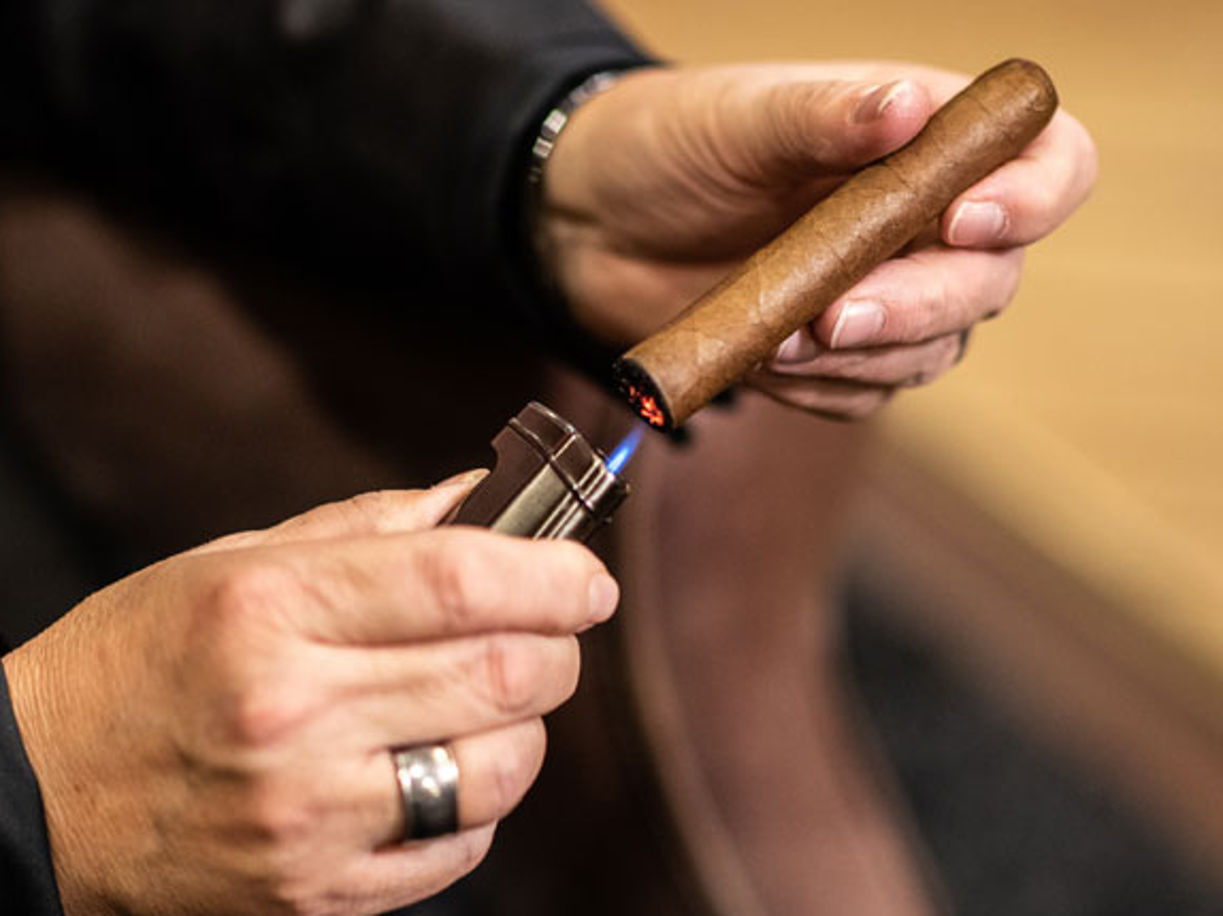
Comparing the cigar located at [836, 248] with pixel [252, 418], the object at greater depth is pixel [252, 418].
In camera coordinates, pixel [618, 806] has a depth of 72 cm.
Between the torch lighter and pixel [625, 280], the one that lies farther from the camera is pixel [625, 280].
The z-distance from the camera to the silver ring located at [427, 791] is 45 cm.
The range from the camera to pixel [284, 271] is 70 cm.
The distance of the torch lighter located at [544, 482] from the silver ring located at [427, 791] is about 8 cm.
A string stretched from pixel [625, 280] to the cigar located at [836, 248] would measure 12 cm.
